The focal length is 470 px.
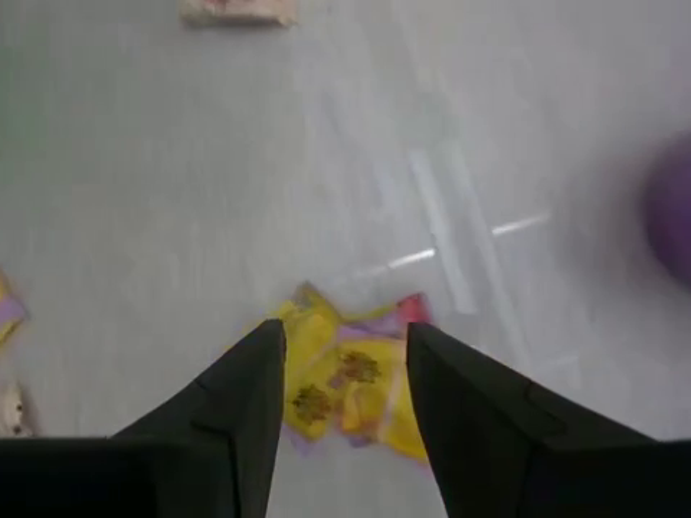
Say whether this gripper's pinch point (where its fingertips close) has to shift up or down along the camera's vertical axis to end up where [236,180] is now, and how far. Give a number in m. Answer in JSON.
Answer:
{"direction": "up", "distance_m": 0.073}

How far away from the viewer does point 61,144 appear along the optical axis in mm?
333

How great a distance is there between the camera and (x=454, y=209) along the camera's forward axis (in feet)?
0.990

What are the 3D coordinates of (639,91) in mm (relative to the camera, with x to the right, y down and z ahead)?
(177, -101, 298)

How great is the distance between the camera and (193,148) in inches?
12.71

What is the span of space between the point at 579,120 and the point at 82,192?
13.34 inches

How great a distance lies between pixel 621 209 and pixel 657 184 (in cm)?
2.2

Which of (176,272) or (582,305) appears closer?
(582,305)

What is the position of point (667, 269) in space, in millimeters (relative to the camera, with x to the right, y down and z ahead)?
(185, 6, 285)

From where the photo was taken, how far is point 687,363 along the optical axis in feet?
0.921

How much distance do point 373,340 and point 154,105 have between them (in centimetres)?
22.8

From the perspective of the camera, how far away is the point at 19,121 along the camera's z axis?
1.112 ft

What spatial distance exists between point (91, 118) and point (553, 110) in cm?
32.0

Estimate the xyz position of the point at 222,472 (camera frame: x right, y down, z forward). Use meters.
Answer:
(-0.015, 0.025, 0.054)

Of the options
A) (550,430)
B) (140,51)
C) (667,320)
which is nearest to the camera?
(550,430)

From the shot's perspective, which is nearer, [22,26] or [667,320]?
[667,320]

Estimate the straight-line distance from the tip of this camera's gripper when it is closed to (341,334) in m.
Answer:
0.179

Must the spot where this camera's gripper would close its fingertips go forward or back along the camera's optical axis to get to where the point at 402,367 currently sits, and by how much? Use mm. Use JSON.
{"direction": "forward", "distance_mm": 161}

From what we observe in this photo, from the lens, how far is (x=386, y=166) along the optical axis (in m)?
0.309

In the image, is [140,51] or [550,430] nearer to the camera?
[550,430]

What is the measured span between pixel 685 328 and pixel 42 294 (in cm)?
41.7

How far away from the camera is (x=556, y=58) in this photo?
305 millimetres

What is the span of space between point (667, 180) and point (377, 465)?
23.0 centimetres

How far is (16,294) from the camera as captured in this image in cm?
32.4

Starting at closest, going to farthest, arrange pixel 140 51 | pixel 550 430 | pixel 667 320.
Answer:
pixel 550 430 → pixel 667 320 → pixel 140 51

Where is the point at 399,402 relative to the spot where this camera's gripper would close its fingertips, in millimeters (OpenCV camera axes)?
(29, 61, 156)

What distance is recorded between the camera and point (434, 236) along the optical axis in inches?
11.85
